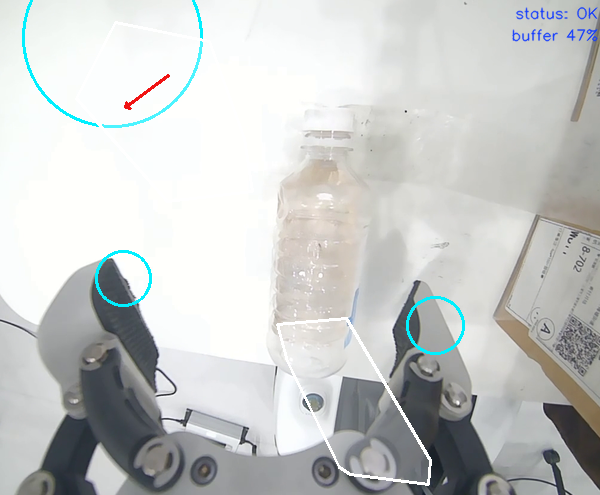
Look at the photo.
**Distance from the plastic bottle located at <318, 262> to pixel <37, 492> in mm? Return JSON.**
{"value_mm": 158}

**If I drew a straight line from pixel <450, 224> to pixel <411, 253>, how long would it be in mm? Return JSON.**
{"value_mm": 35}

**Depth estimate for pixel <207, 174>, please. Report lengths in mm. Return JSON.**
{"value_mm": 219}

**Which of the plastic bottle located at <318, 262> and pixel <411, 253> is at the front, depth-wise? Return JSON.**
{"value": "plastic bottle located at <318, 262>"}

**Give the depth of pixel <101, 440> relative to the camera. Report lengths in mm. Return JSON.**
{"value_mm": 59}

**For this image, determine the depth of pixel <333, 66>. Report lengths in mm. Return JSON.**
{"value_mm": 193}

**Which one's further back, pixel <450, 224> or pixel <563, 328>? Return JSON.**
{"value": "pixel <450, 224>"}

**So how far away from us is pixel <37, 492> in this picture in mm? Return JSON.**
{"value_mm": 51}

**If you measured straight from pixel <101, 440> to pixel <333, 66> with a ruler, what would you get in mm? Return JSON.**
{"value_mm": 223}

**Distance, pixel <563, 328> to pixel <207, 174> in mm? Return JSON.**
{"value_mm": 265}

